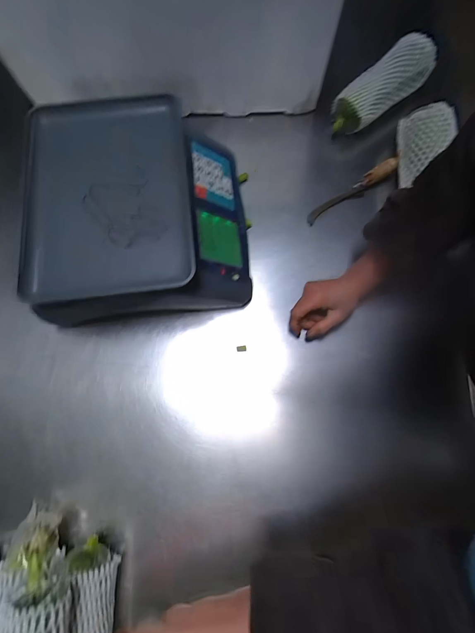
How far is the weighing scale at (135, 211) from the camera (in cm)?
47.9
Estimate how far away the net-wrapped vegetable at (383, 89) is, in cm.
58.4
